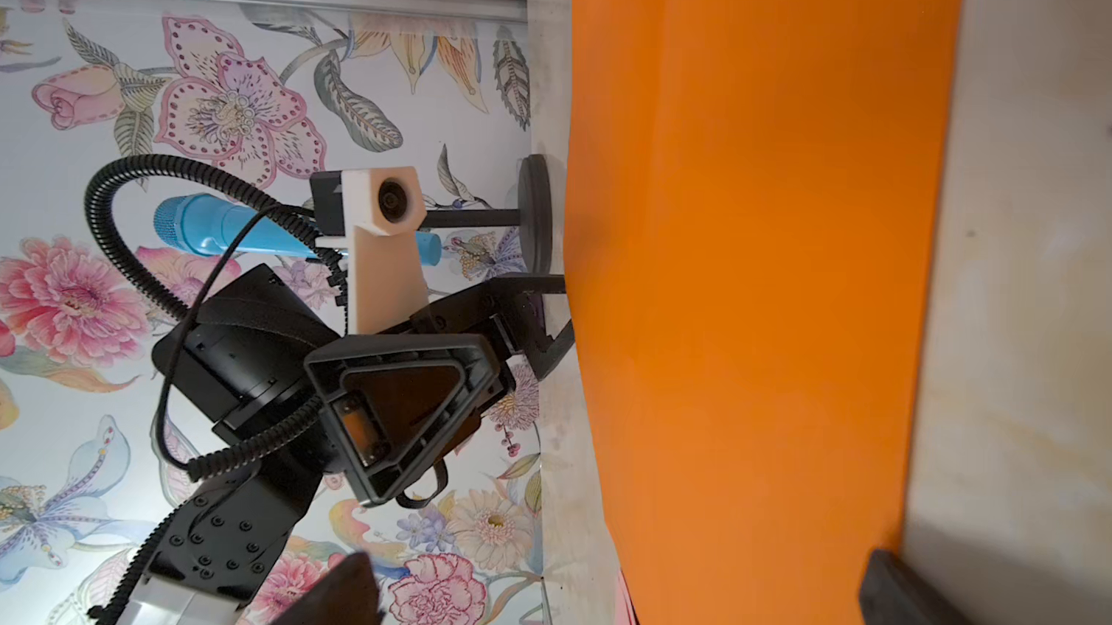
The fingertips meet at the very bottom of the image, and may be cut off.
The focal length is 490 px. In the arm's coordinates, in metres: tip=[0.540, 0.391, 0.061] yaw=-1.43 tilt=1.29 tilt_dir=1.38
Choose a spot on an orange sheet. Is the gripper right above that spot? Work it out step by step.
Orange sheet: pixel (769, 4)
Spot straight below the gripper: (812, 549)
Offset right in the image ≈ -0.020 m
Offset up in the image ≈ 0.110 m
Image right, in the arm's axes = (cos(yaw), sin(yaw)) = (cos(-1.43), sin(-1.43)) = (0.140, -0.990)
Image up, in the arm's axes = (-sin(yaw), cos(yaw)) = (0.990, 0.140)
Move = offset right × image right + offset up × image up = -0.020 × (0.140, -0.990) + 0.110 × (0.990, 0.140) = (0.106, 0.035) m
Target = tip + move = (0.540, 0.391) + (0.106, 0.035) = (0.646, 0.426) m
Distance to move = √(0.106² + 0.035²) = 0.112 m
Lined up (within 0.02 m)? 0.112 ≥ 0.02, so no
